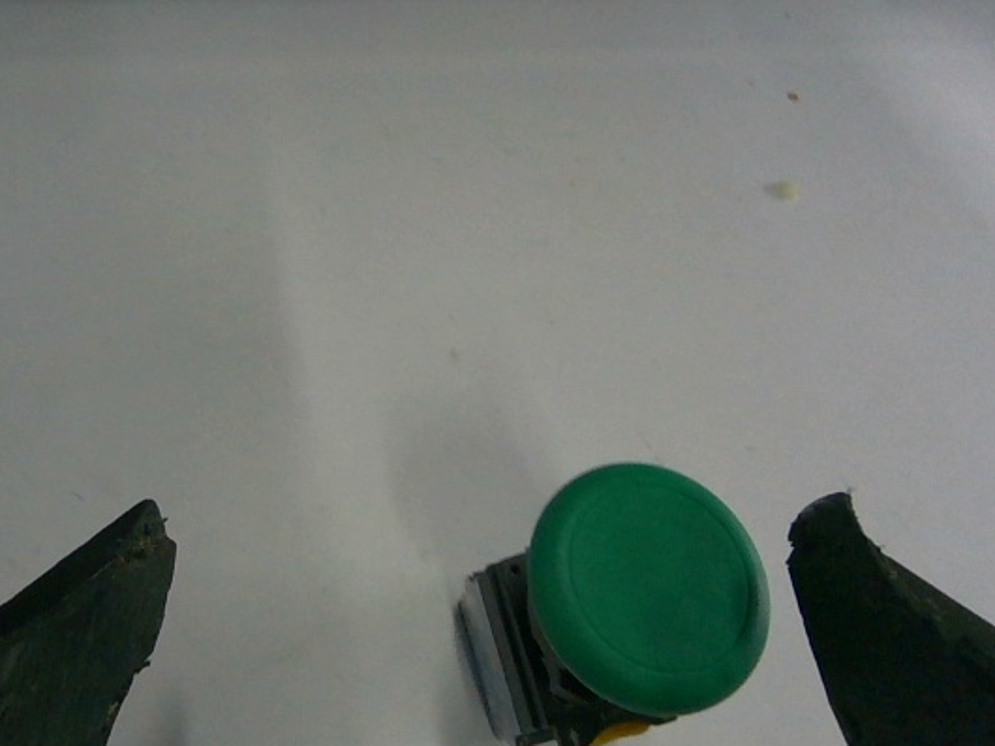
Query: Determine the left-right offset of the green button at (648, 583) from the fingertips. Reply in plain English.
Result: From here, 2.7 cm right.
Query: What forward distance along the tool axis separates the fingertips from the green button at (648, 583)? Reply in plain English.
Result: Still 0.6 cm.
